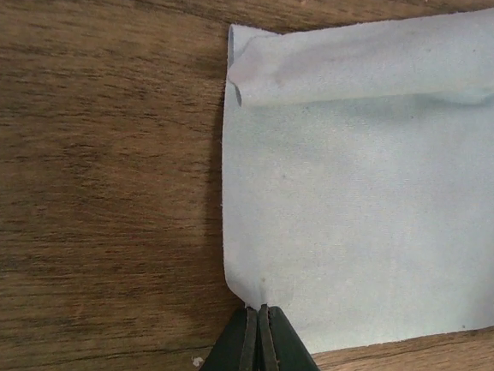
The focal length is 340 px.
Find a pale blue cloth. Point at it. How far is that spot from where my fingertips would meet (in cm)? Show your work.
Where the fingertips would meet: pixel (258, 326), depth ≈ 9.5 cm
Pale blue cloth: pixel (372, 184), depth ≈ 10.4 cm
Forward = object depth - fingertip depth = 10.4 - 9.5 = 0.9 cm
Right of the fingertips ≈ 3.6 cm
Down from the fingertips ≈ -4.1 cm
Total distance = √(forward² + right² + down²) = √(0.9² + 3.6² + (-4.1)²) = 5.5 cm
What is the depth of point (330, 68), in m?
0.088
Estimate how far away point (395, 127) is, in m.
0.102
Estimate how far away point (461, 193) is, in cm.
11.7
